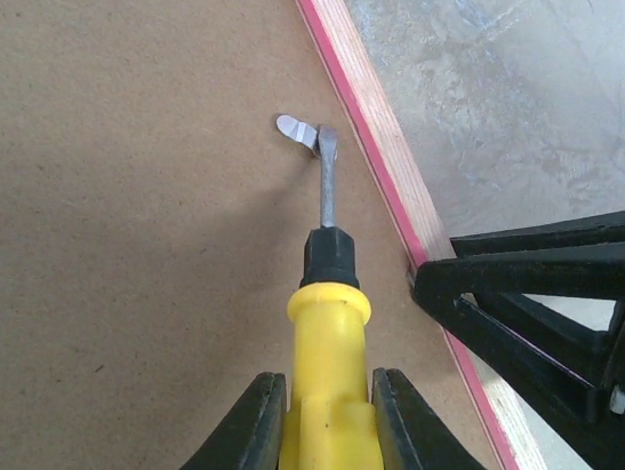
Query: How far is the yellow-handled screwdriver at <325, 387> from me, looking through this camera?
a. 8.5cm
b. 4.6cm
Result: a. 8.5cm
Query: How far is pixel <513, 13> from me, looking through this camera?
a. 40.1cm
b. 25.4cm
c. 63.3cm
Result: b. 25.4cm
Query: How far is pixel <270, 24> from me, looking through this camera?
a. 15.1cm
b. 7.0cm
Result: a. 15.1cm
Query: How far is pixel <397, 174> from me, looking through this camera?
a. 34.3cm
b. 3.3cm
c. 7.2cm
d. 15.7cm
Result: d. 15.7cm
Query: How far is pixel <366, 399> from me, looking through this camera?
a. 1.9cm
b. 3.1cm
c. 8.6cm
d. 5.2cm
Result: c. 8.6cm
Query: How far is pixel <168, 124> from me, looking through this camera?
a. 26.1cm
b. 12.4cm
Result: b. 12.4cm
